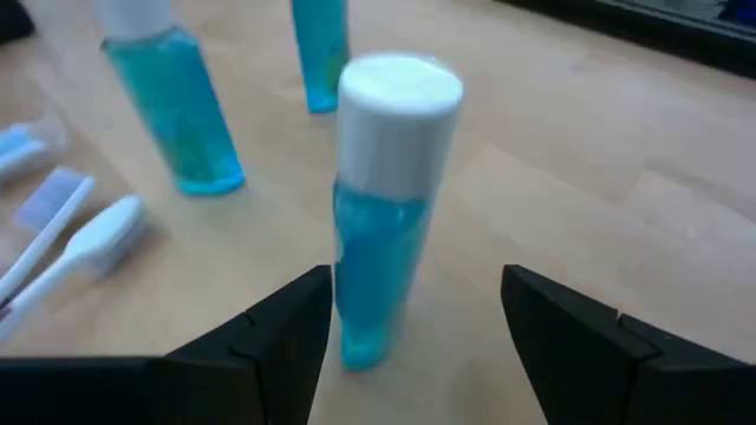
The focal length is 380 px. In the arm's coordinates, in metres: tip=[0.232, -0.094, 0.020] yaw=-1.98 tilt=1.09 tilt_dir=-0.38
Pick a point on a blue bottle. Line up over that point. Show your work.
Blue bottle: pixel (385, 213)
Going straight down, the gripper lands at: (416, 279)
Offset right in the image ~ -0.007 m
Offset up in the image ~ -0.005 m (measured in the arm's xy plane; from this camera angle, the point appears above the landing spot)
Image right, in the arm's axes = (cos(yaw), sin(yaw)) = (cos(-1.98), sin(-1.98)) = (-0.398, -0.917)
Image up, in the arm's axes = (-sin(yaw), cos(yaw)) = (0.917, -0.398)
Move = offset right * image right + offset up * image up = -0.007 * (-0.398, -0.917) + (-0.005) * (0.917, -0.398) = (-0.002, 0.008) m
Target = tip + move = (0.232, -0.094) + (-0.002, 0.008) = (0.230, -0.086) m
Length of the move = sqrt((-0.002)**2 + 0.008**2) = 0.008 m
Lined up already (within 0.02 m)? 0.008 < 0.02, so yes
